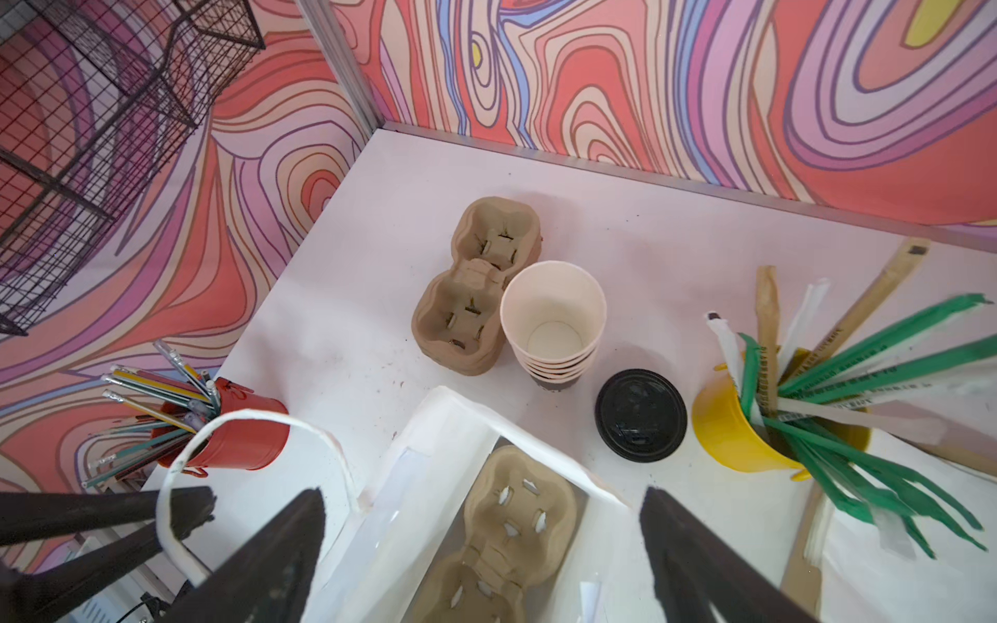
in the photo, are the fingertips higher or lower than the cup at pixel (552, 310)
lower

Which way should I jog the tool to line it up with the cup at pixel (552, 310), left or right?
right

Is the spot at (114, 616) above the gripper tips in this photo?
no

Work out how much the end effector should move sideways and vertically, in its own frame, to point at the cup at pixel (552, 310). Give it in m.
right: 0.076 m, down: 0.086 m

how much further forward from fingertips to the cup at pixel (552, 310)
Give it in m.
0.288 m

